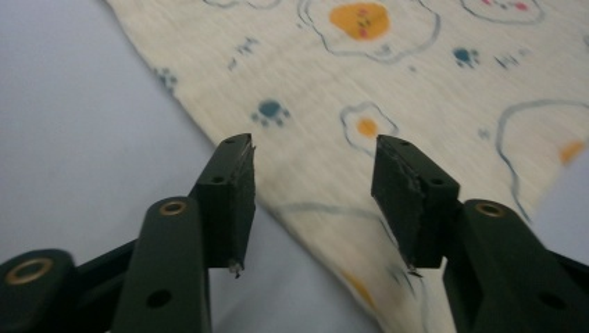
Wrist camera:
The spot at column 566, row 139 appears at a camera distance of 6.0in.
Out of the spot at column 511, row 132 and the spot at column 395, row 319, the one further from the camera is the spot at column 511, row 132.
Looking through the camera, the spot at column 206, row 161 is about 5.3in away.
